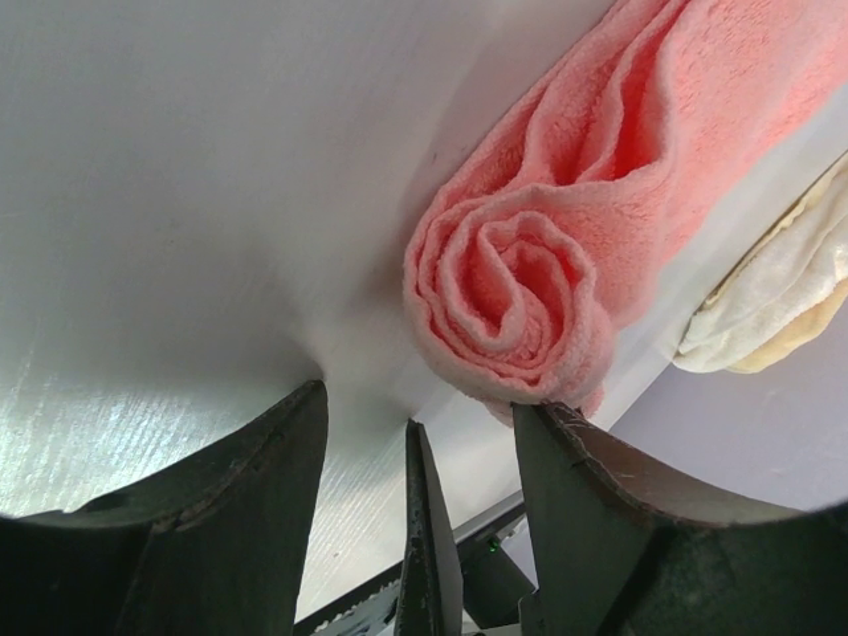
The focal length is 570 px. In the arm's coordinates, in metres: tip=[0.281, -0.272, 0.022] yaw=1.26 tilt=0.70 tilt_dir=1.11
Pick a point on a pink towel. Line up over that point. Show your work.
Pink towel: pixel (584, 191)
Where the gripper would land: (375, 344)
Error right in the image ≈ 0.044 m
Error up in the image ≈ 0.047 m
Image right, in the arm's axes = (cos(yaw), sin(yaw)) = (cos(1.26), sin(1.26)) = (0.306, 0.952)
Image up, in the arm's axes = (-sin(yaw), cos(yaw)) = (-0.952, 0.306)
Move = error right × image right + error up × image up = 0.044 × (0.306, 0.952) + 0.047 × (-0.952, 0.306) = (-0.031, 0.056) m
Goal = tip + move = (0.281, -0.272) + (-0.031, 0.056) = (0.250, -0.216) m
Length of the move = √((-0.031)² + 0.056²) = 0.064 m
Lined up before moving (within 0.02 m)? 0.064 ≥ 0.02, so no
